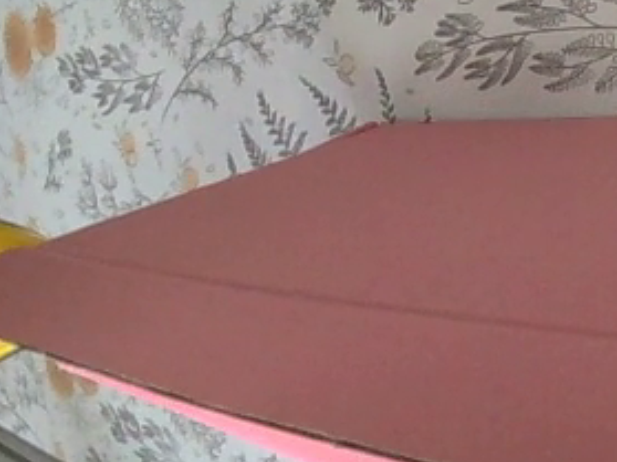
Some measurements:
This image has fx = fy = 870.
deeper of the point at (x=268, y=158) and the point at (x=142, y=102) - the point at (x=142, y=102)
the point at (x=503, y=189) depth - 18.3 cm
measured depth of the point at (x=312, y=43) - 33.5 cm
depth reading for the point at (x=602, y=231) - 13.9 cm
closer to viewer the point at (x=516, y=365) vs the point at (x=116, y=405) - the point at (x=516, y=365)
